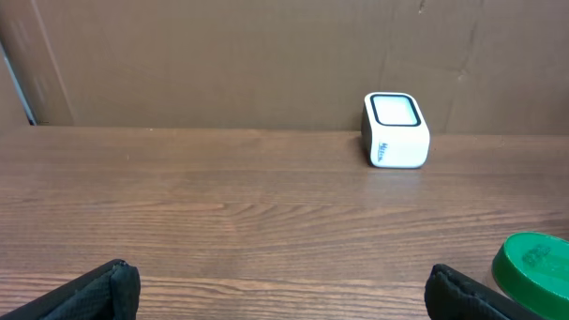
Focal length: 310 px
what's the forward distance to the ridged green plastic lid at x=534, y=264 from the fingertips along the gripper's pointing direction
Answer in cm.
The forward offset of the ridged green plastic lid at x=534, y=264 from the gripper's fingertips along the gripper's pointing direction is 9.1 cm.
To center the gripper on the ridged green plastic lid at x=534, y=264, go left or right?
In this image, the ridged green plastic lid at x=534, y=264 sits on the gripper's right.
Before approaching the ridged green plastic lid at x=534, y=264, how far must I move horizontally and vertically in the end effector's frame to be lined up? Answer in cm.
The sideways and vertical offset from the gripper's axis to the ridged green plastic lid at x=534, y=264 is 18.2 cm right and 8.1 cm down.
